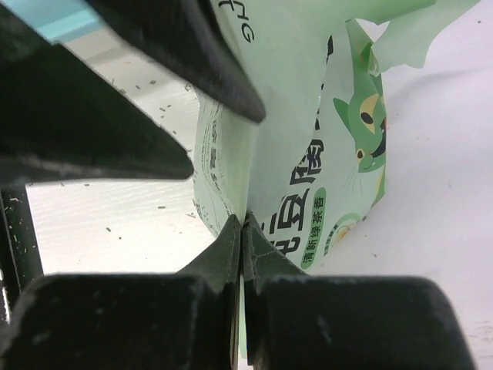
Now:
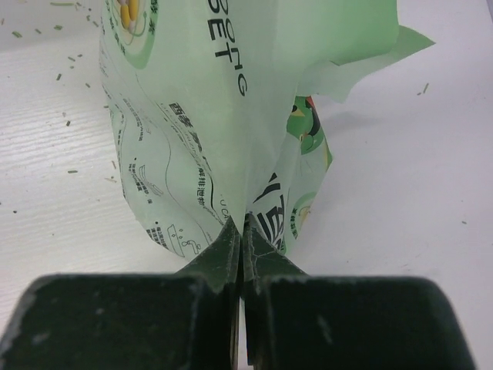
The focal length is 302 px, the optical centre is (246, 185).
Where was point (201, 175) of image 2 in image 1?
hidden
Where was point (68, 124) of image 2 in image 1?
hidden
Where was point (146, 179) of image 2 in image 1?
hidden
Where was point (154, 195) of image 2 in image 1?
hidden
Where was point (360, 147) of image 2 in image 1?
[440, 191]
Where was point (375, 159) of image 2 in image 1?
[457, 205]
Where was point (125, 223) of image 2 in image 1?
hidden
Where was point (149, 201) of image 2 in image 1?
hidden
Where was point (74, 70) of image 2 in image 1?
[165, 119]
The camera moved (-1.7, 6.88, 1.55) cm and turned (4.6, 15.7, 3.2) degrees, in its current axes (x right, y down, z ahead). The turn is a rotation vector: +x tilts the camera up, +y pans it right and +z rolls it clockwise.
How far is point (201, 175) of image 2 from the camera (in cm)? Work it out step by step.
Same point in image 1: hidden, so can't triangulate
Depth ≈ 15.1 cm
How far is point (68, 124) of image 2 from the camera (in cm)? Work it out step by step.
Same point in image 1: hidden, so can't triangulate
Depth ≈ 27.3 cm
